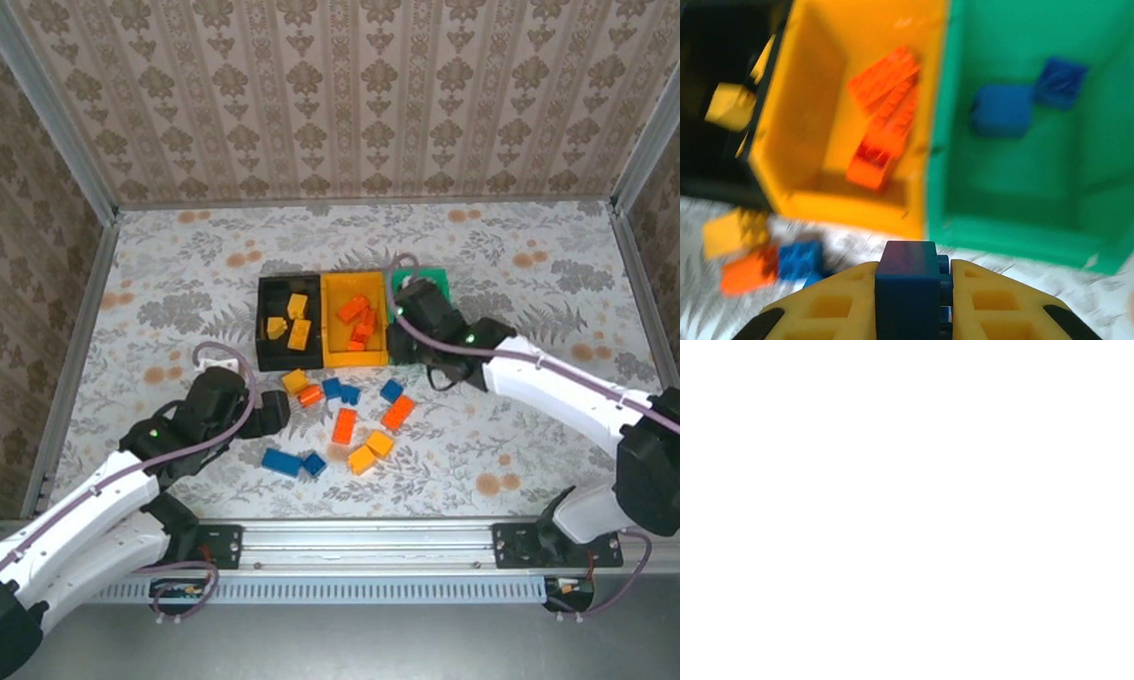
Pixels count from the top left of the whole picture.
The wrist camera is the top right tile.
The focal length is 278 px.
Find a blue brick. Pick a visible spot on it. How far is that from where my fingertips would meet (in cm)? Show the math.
Where the fingertips would meet: pixel (912, 275), depth ~ 9.3 cm
Blue brick: pixel (907, 276), depth ~ 7.2 cm
Ahead = object depth - fingertip depth = 7.2 - 9.3 = -2.1 cm
Right of the fingertips ~ -0.2 cm
Down from the fingertips ~ -0.8 cm
Straight-line distance = sqrt(ahead**2 + right**2 + down**2) = sqrt((-2.1)**2 + (-0.2)**2 + (-0.8)**2) = 2.3 cm
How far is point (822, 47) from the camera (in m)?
0.238
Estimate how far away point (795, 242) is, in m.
0.254
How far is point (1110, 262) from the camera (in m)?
0.164
